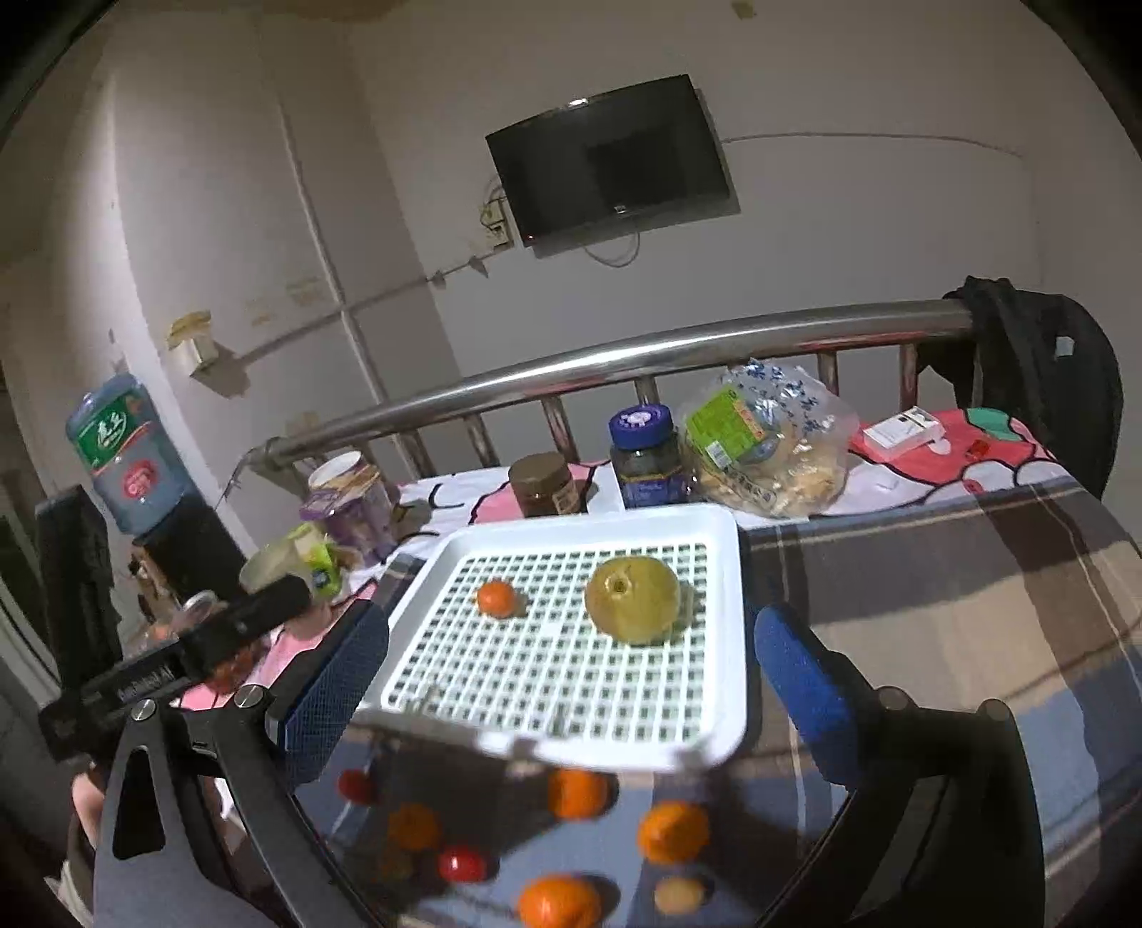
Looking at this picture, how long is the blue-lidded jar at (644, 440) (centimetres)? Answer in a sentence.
Judging from the image, the blue-lidded jar at (644, 440) is about 10.1 centimetres long.

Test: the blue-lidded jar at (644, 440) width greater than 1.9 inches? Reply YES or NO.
YES

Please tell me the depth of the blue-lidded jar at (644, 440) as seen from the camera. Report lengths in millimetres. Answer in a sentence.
Along the camera's viewing axis, the blue-lidded jar at (644, 440) is 406 millimetres out.

